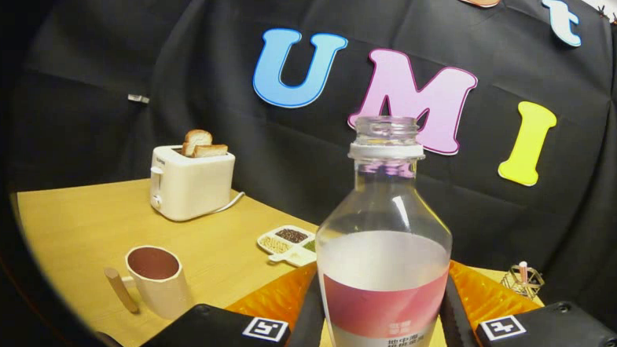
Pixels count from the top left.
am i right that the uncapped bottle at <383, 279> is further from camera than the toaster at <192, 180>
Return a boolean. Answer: False
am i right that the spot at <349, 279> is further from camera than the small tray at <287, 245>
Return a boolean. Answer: False
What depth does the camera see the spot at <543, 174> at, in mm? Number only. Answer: 545
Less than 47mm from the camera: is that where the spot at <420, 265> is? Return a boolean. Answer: False
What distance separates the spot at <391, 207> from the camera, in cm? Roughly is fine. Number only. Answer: 10
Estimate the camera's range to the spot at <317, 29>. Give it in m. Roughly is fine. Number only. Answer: 0.76
